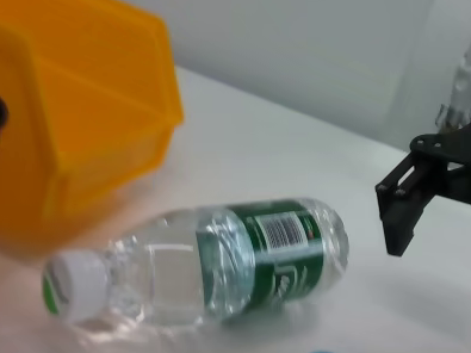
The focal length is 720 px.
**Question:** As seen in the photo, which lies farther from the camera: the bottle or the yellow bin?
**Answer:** Measured from the camera, the farther of the bottle and the yellow bin is the yellow bin.

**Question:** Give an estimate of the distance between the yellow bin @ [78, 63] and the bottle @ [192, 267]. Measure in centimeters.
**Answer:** From the yellow bin @ [78, 63] to the bottle @ [192, 267] it is 20.5 cm.

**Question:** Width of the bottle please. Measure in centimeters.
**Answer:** Side to side, the width of the bottle is about 5.7 cm.

